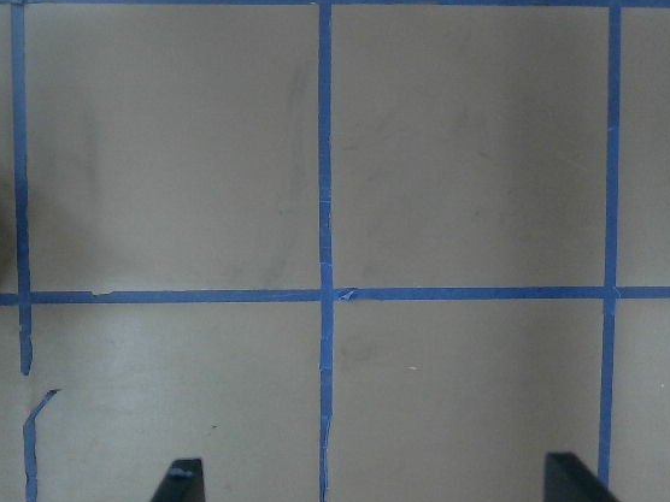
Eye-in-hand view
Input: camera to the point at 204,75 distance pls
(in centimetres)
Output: 44.4 cm
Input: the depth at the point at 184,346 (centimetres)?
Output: 45.3 cm
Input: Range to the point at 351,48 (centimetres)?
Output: 44.9 cm
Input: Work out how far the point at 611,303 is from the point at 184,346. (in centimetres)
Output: 35.5 cm
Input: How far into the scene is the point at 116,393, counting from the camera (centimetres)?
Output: 45.1 cm
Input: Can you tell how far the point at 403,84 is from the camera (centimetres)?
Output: 45.2 cm
